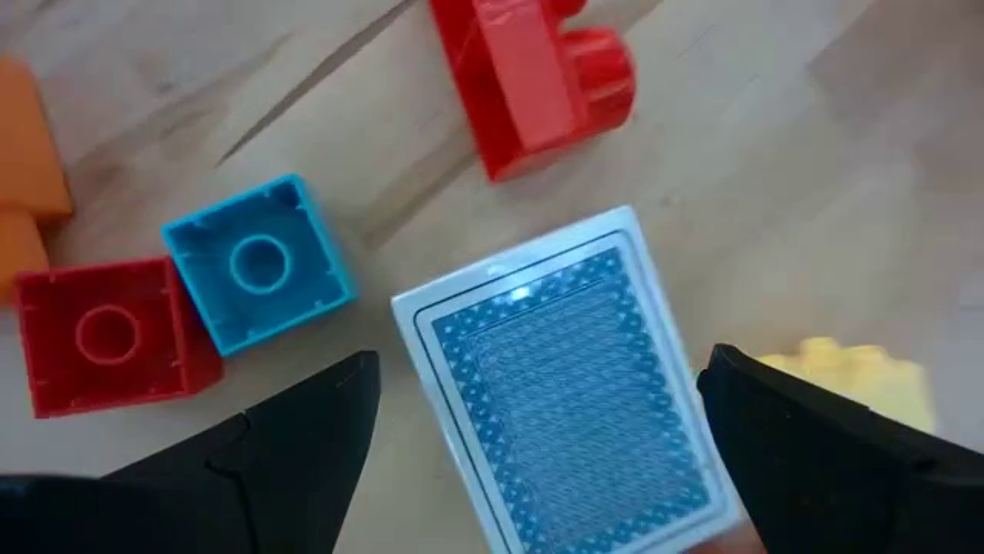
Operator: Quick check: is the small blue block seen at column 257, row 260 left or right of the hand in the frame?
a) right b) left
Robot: b)
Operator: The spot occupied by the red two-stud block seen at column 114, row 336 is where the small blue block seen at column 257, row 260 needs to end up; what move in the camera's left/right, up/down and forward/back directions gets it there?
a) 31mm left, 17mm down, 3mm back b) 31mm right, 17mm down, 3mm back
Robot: a)
